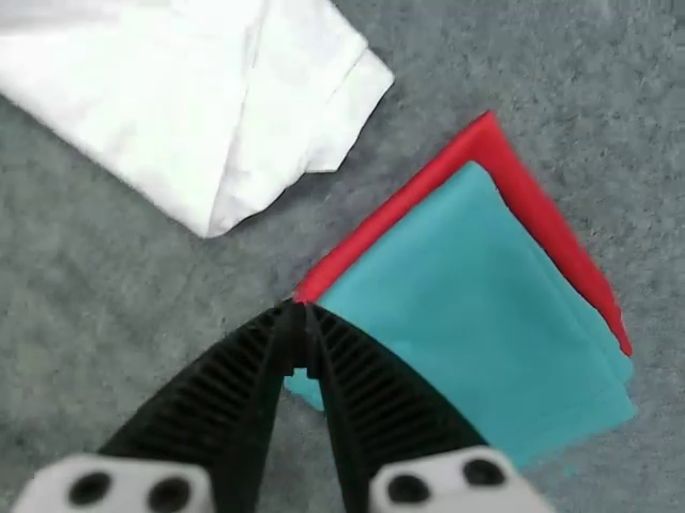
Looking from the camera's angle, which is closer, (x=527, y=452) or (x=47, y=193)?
(x=47, y=193)

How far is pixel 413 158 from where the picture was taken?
0.818ft

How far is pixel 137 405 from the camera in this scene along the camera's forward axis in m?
0.261

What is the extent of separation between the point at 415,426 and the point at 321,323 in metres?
0.042

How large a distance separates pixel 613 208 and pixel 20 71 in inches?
12.15

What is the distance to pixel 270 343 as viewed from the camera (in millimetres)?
113

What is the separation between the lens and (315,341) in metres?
0.119

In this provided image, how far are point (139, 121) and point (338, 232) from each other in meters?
0.107

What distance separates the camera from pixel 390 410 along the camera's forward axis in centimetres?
9.2

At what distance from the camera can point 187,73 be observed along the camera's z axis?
0.216 m

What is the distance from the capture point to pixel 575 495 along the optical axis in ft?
1.174

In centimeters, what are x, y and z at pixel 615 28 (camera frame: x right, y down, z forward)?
(14.4, -11.5, 25.1)

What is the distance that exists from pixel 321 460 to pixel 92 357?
0.480 ft

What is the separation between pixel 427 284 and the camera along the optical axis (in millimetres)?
244

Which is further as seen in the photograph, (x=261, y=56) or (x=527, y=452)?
(x=527, y=452)

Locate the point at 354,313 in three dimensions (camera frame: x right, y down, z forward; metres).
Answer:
(0.009, 0.032, 0.238)

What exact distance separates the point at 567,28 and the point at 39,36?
0.244 metres

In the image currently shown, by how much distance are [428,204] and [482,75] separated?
0.072 m

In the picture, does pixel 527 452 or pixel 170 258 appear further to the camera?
pixel 527 452

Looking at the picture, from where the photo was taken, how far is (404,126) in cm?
24.3

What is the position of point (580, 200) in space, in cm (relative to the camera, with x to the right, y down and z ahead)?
(13.9, -2.8, 27.9)
